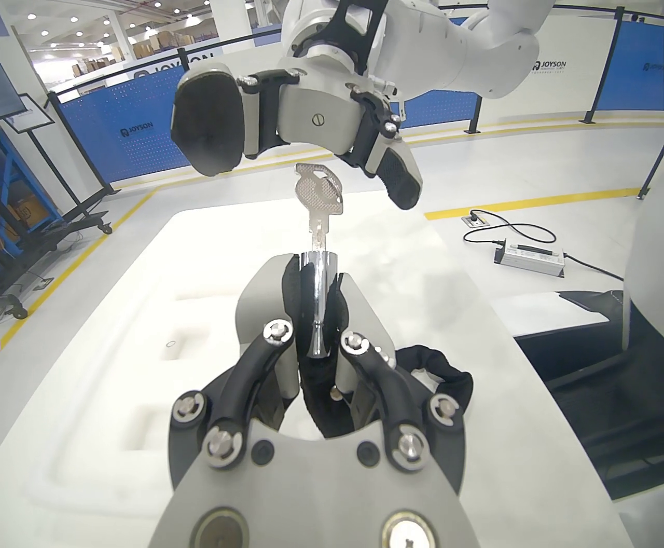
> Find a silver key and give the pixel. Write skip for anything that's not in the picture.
(317, 193)
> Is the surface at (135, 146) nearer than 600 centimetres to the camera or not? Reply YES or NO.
YES
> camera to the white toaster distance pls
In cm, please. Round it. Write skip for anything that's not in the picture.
skip
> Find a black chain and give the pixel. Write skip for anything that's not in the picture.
skip
